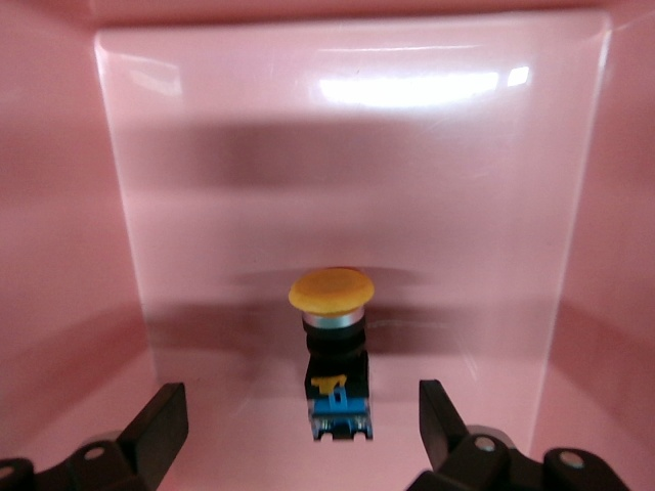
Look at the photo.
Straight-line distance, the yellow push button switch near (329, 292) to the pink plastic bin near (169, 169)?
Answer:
About 3.8 inches.
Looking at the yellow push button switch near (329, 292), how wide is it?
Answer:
About 1.5 inches.
